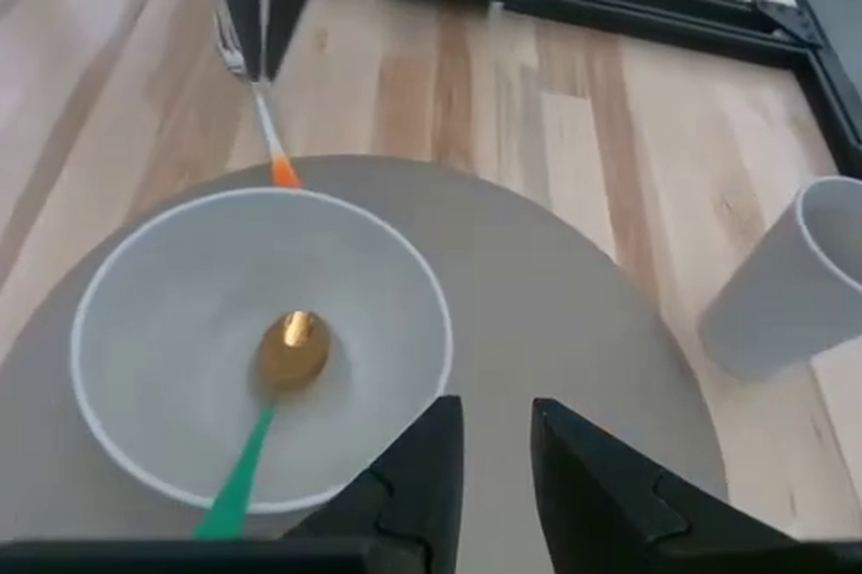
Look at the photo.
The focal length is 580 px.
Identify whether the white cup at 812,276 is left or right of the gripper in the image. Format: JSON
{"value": "right"}
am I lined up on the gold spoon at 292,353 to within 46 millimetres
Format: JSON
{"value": false}
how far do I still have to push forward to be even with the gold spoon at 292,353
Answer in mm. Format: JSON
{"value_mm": 170}
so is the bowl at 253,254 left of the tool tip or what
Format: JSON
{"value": true}
